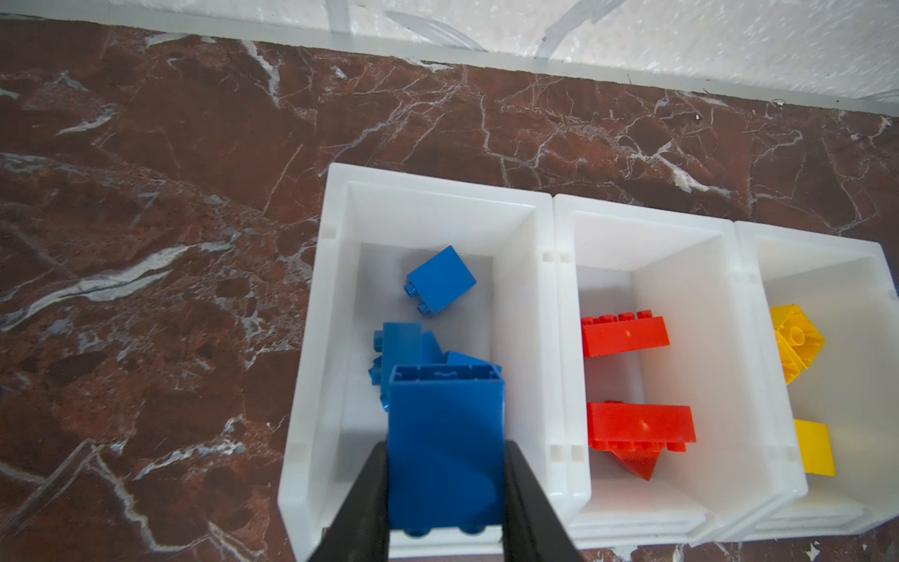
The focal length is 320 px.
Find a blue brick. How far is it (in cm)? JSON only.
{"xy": [441, 279], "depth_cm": 21.7}
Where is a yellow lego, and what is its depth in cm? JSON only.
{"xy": [800, 340], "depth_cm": 23.0}
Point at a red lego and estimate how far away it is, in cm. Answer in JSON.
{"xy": [610, 334], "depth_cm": 21.2}
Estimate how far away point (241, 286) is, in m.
0.21
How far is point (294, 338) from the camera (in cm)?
20.9
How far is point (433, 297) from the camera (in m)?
0.21
